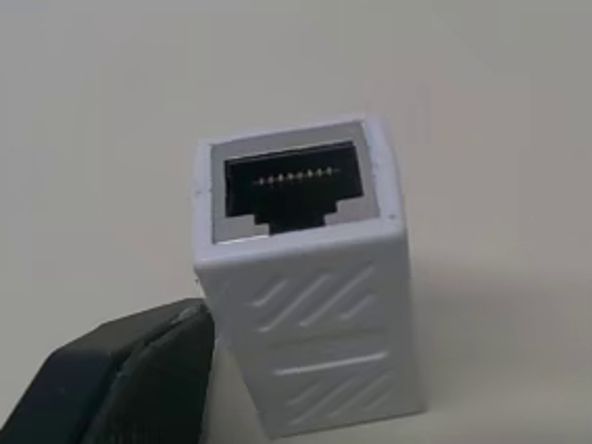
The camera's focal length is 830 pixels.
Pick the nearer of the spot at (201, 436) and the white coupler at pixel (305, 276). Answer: white coupler at pixel (305, 276)
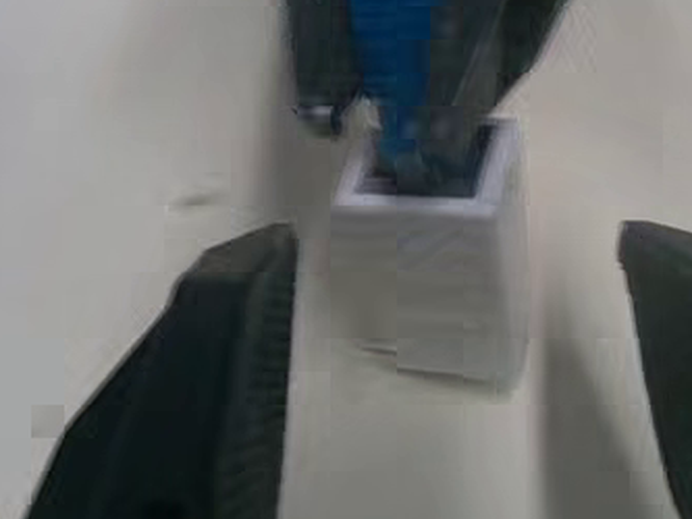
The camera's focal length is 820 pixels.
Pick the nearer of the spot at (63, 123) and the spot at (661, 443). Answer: spot at (661, 443)
